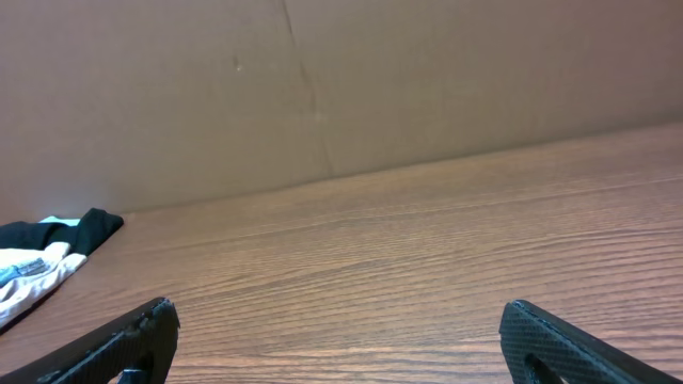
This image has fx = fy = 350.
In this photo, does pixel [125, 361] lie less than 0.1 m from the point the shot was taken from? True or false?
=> True
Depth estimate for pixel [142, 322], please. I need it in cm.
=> 7.9 cm
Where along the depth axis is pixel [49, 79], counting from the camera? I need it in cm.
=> 59.2 cm
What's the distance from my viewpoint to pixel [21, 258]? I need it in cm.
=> 57.5 cm
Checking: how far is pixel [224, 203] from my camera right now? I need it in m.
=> 0.665 m
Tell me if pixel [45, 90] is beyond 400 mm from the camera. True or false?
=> True
